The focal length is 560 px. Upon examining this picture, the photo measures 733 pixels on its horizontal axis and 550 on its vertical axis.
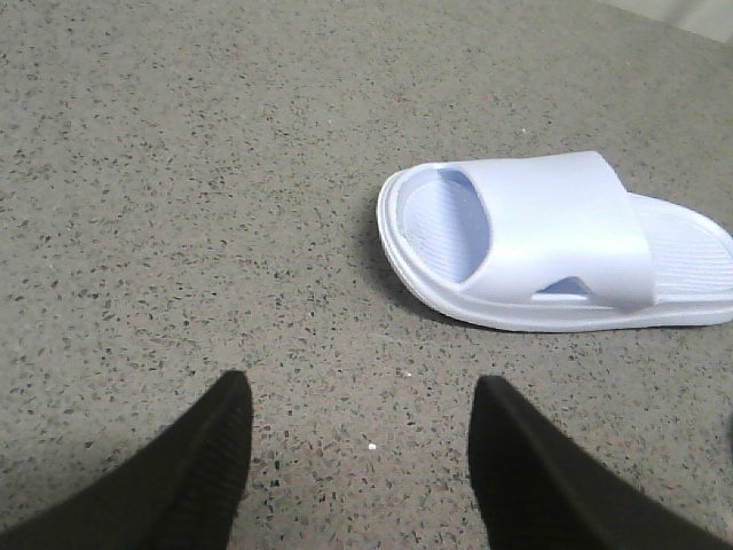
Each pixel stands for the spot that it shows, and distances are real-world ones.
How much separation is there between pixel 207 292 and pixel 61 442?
0.253 feet

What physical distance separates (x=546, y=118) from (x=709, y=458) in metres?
0.244

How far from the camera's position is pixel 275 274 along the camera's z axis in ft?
0.852

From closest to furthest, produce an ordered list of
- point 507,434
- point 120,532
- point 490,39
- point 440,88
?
point 120,532 < point 507,434 < point 440,88 < point 490,39

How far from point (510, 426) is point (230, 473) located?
4.7cm

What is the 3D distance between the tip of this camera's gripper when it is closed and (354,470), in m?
0.117

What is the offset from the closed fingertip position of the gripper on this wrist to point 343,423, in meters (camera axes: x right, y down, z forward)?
(-0.009, 0.037, 0.114)

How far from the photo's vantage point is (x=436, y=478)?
230 mm

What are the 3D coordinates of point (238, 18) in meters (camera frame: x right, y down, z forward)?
(-0.082, -0.148, 0.361)

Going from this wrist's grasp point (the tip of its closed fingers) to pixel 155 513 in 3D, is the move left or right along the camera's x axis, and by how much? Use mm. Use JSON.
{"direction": "left", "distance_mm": 24}

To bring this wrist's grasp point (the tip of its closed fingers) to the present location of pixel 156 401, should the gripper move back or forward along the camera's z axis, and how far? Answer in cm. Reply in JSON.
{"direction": "forward", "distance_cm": 9.5}

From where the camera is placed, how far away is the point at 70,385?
20.4 centimetres

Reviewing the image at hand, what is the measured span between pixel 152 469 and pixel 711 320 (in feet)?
1.093

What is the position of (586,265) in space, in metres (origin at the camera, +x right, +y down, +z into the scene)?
(0.099, 0.006, 0.255)

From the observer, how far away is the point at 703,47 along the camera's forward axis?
1.982 ft

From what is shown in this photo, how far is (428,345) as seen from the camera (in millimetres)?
265

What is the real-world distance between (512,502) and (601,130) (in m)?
0.399

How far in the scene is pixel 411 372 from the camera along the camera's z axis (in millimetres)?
253

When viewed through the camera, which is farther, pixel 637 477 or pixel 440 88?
pixel 440 88

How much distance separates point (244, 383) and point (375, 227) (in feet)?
0.646

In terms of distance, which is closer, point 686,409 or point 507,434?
point 507,434

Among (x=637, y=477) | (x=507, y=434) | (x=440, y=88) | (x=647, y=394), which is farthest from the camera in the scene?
(x=440, y=88)

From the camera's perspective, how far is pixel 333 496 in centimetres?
21.3

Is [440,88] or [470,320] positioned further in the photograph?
[440,88]

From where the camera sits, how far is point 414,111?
1.206 ft

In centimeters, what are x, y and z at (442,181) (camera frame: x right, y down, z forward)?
(4.0, -3.8, 30.2)

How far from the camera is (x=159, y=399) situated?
0.695ft
